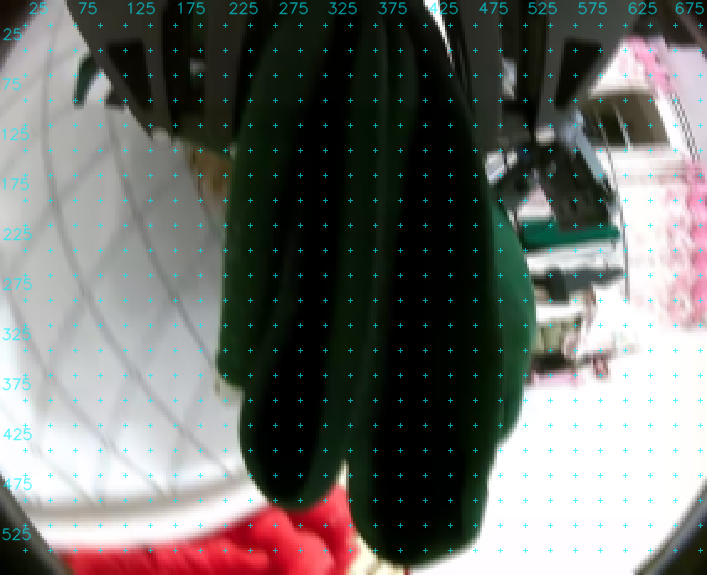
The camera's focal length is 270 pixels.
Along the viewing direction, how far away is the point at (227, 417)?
22.1 cm.
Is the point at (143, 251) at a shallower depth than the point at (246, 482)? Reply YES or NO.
YES.
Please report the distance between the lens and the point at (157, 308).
18.1 cm.
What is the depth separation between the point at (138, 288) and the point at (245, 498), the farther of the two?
4.5 cm.
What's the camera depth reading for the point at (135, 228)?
15.9 cm.
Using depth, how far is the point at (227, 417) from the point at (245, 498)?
10.9 cm.
